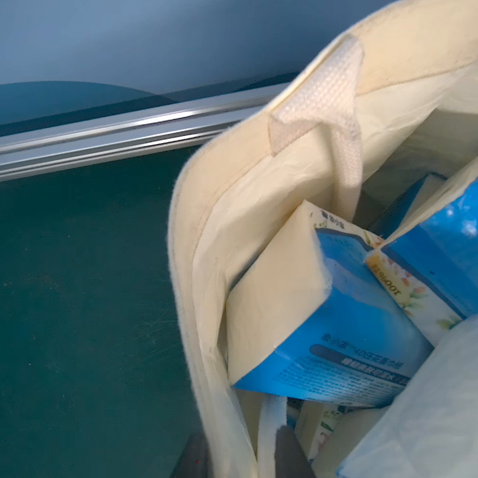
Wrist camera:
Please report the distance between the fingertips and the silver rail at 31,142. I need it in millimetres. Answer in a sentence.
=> Right now, the silver rail at 31,142 is 377 mm from the gripper tips.
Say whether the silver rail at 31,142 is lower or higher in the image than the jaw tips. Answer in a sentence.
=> In the image, the silver rail at 31,142 appears higher than the jaw tips.
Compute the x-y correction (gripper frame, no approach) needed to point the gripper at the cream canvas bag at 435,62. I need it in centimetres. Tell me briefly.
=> Go 7.7 cm to the right and 8.8 cm up.
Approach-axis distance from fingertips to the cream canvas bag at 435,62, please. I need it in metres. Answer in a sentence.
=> The approach-axis offset between the TCP and the cream canvas bag at 435,62 is 0.081 m.
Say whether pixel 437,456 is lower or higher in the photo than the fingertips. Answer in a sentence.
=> In the photo, pixel 437,456 appears lower than the fingertips.
